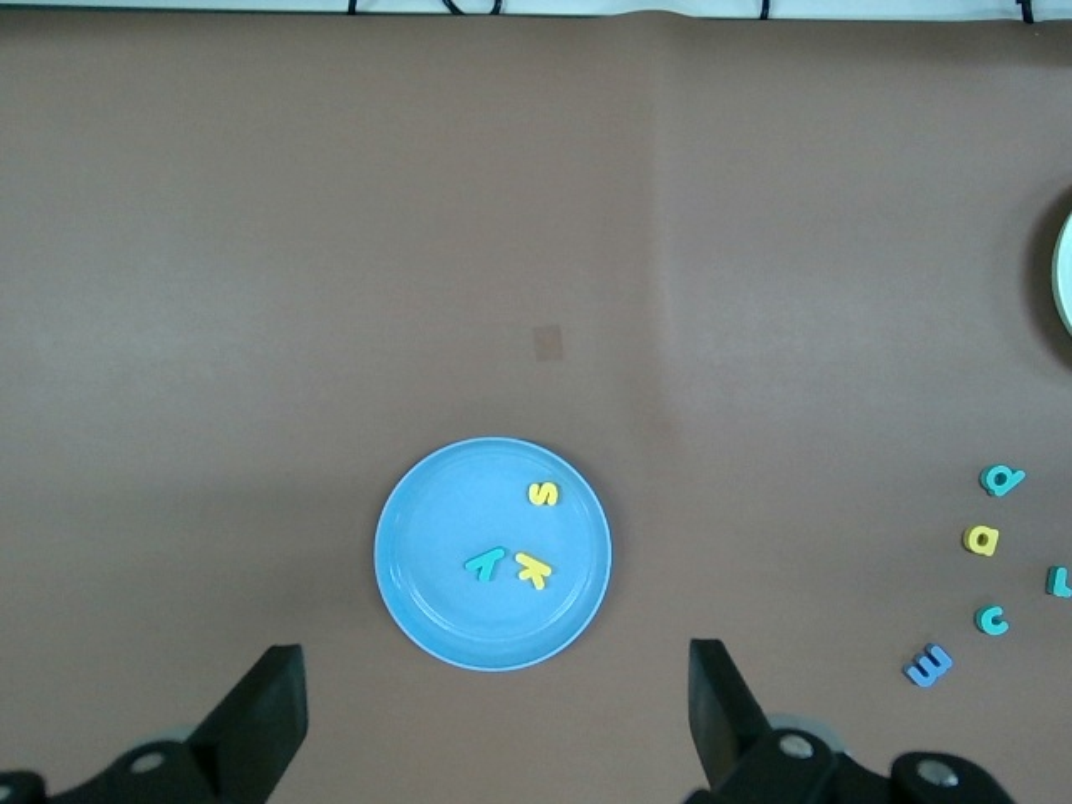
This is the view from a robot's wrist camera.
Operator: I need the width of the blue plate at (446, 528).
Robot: 20.0 cm
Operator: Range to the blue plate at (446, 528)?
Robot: 56.1 cm
